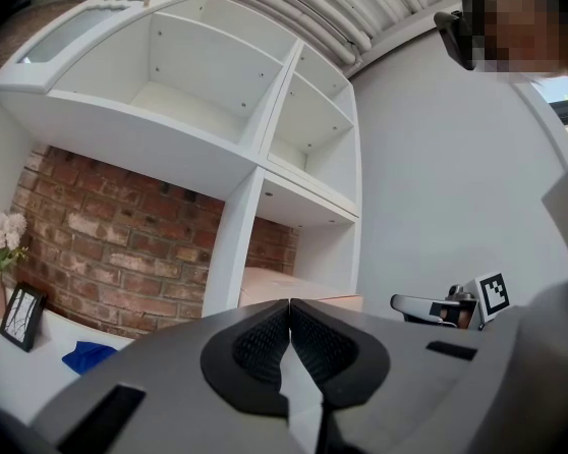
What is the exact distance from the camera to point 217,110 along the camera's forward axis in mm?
422

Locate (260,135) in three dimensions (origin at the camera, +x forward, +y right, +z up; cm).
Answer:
(22.6, -3.9, 14.7)

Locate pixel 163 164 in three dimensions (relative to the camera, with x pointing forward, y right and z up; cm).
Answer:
(25.0, -24.0, 12.4)

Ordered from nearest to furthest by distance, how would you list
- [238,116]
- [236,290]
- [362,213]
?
1. [236,290]
2. [238,116]
3. [362,213]

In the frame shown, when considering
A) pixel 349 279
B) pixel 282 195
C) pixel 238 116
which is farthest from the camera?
pixel 238 116

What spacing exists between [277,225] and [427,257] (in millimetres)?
571

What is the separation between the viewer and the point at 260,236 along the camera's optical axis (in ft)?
1.786

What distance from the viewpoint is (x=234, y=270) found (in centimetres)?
19.0

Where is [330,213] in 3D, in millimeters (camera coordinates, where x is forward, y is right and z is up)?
(325, 101, 30)

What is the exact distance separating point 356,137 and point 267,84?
307 millimetres

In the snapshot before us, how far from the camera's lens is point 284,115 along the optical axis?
0.436 metres

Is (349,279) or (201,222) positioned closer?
(349,279)

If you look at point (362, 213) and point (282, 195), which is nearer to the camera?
point (282, 195)

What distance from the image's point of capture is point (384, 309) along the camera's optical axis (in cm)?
49.2

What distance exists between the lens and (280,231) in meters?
0.592

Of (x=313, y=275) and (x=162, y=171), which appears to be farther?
(x=313, y=275)

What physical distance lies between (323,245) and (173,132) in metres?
0.405

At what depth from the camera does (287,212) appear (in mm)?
365

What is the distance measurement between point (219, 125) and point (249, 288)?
1.623ft

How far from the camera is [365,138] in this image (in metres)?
0.767

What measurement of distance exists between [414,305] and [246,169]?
31.9 cm

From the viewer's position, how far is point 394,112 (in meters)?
0.623

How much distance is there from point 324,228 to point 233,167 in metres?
0.294
